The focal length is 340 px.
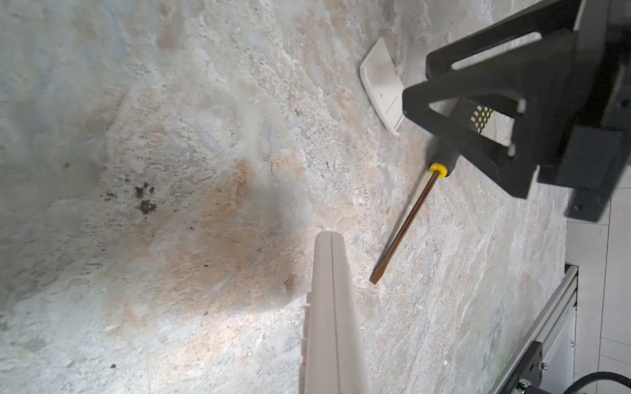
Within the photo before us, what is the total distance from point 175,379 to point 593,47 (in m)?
0.213

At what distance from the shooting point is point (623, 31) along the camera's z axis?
0.434 feet

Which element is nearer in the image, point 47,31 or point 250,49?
point 47,31

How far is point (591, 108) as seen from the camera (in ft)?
0.444

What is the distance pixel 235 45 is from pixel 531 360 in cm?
52.6

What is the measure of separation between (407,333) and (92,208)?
0.769 ft

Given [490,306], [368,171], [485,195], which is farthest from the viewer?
[490,306]

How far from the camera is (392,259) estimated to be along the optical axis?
25.1 cm

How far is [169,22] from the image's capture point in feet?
0.481

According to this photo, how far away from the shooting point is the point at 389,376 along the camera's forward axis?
25.6cm

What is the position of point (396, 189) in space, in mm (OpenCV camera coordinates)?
(60, -3, 250)

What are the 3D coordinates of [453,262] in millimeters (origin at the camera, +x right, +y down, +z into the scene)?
(130, 60, 312)

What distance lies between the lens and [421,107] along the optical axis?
193mm

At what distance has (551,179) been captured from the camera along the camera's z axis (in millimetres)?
157

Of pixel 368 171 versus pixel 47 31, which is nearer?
pixel 47 31

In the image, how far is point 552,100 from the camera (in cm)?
14.3

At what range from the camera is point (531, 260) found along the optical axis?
0.455 metres

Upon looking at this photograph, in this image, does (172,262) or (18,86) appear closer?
(18,86)

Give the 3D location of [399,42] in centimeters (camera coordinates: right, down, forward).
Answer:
(5.8, -9.8, 24.3)

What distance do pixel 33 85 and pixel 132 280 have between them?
0.235 ft

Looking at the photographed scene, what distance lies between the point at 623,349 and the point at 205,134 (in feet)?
2.655

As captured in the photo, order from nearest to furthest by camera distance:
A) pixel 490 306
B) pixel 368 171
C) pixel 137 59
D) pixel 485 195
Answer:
pixel 137 59 < pixel 368 171 < pixel 485 195 < pixel 490 306
